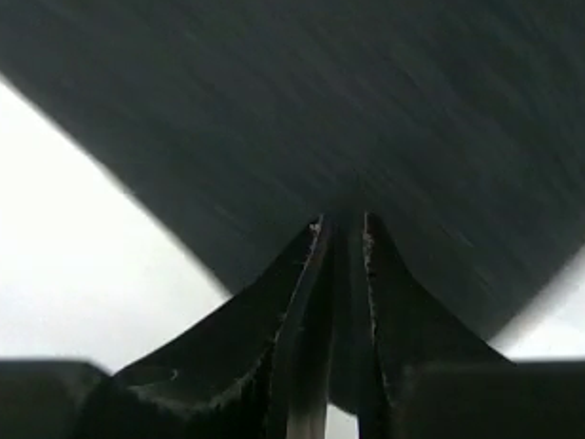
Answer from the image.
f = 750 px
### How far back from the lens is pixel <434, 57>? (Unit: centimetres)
18.2

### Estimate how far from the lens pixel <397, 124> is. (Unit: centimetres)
18.8

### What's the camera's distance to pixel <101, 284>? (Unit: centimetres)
25.1

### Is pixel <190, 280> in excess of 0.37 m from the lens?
No

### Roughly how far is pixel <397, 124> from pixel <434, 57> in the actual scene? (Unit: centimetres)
1.9

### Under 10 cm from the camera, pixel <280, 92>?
No

